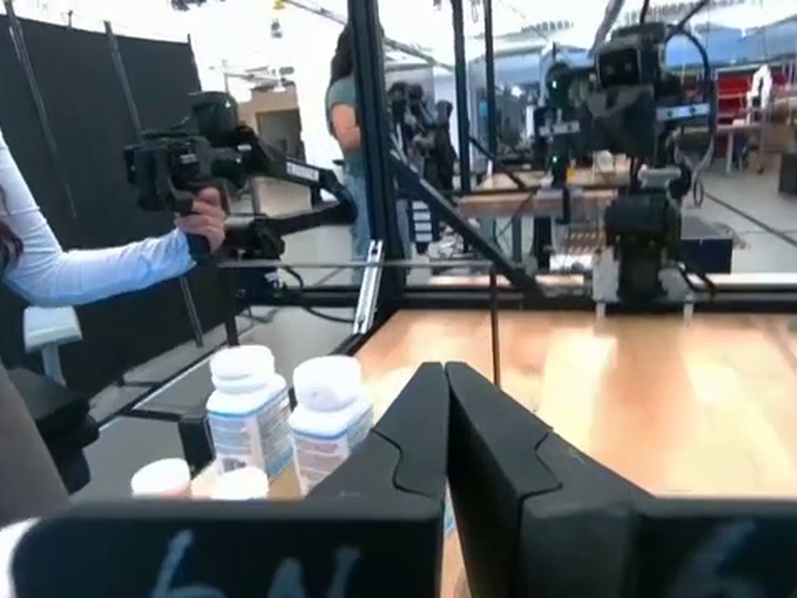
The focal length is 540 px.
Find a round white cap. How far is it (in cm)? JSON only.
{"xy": [161, 479], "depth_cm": 26.4}
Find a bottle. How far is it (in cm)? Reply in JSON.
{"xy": [246, 407], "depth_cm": 33.8}
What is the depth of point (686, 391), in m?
0.512
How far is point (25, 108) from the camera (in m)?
2.292
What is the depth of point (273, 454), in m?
0.357
